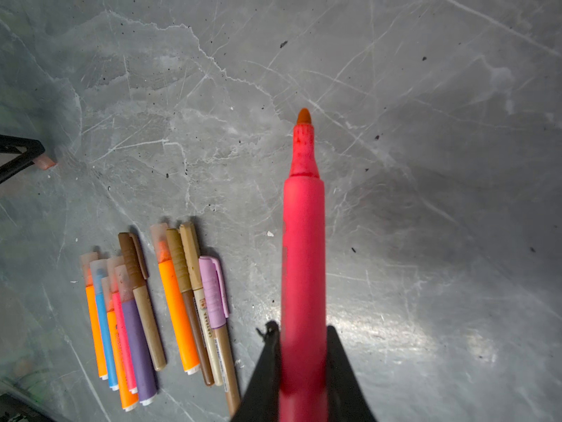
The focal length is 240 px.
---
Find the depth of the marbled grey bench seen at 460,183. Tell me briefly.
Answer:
It's 0.14 m away.
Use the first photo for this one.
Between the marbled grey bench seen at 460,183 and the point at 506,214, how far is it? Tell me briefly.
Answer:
approx 0.03 m
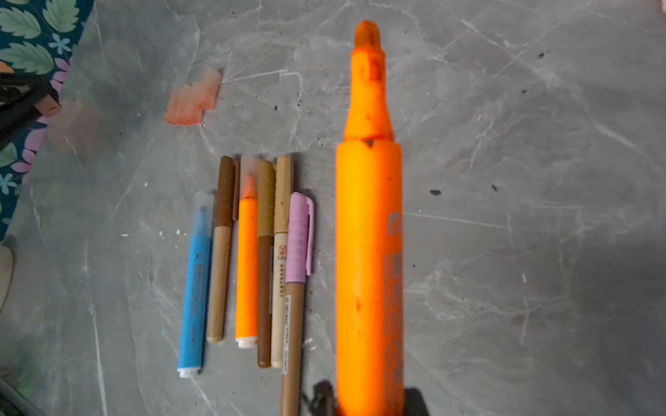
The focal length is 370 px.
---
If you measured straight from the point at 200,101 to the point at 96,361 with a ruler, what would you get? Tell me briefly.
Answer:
Straight line: 0.25 m.
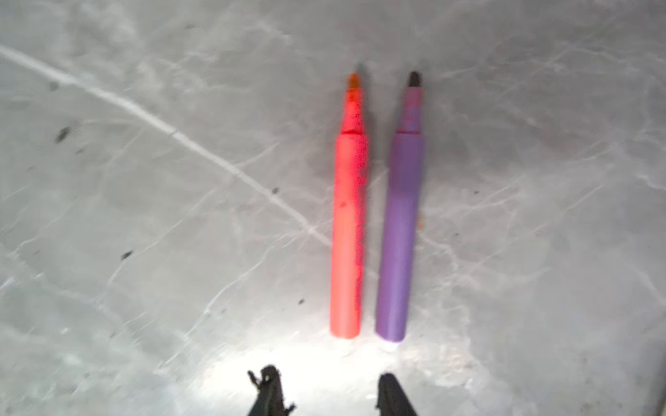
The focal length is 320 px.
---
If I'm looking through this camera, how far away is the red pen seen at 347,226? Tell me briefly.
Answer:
I'd estimate 0.15 m.
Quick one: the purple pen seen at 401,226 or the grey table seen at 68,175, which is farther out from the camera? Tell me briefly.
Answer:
The farther one is the grey table.
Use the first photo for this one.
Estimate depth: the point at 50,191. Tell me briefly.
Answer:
About 0.35 m.
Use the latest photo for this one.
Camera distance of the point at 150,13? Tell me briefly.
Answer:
0.16 m, roughly.
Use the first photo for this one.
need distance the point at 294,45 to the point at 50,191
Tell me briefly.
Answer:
That's roughly 0.39 m.
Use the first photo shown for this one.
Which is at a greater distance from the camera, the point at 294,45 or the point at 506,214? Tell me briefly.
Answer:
The point at 294,45 is more distant.
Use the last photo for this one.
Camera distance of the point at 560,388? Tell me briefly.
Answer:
0.17 m from the camera.
